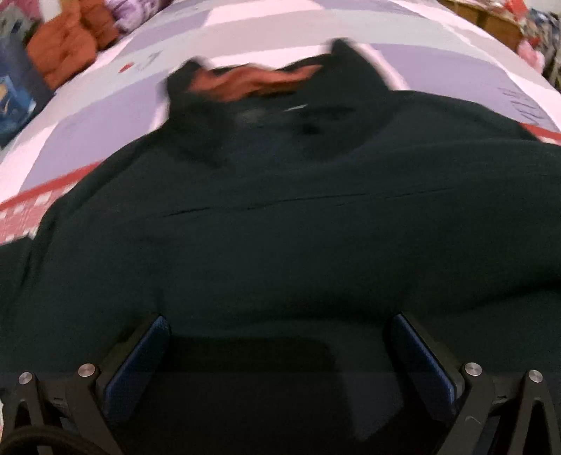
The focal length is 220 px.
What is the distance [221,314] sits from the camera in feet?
0.318

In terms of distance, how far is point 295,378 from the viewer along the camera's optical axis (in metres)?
0.078

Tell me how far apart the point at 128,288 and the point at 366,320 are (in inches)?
5.08

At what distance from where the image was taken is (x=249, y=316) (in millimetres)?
95

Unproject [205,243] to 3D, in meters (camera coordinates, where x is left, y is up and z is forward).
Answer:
(0.037, -0.007, 0.113)

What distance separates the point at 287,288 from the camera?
9.8cm

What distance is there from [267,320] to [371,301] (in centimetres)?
4.8

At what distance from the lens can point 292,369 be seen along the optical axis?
0.081 metres

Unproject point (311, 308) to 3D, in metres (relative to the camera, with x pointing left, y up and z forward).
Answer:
(-0.016, -0.035, 0.094)

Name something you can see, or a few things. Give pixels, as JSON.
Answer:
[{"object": "large dark navy padded jacket", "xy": [280, 217]}]

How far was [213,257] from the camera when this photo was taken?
109mm

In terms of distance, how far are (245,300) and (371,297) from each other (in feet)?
0.191

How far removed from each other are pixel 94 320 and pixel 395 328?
0.553ft

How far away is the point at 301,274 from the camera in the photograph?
0.326 ft

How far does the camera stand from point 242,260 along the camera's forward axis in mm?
106
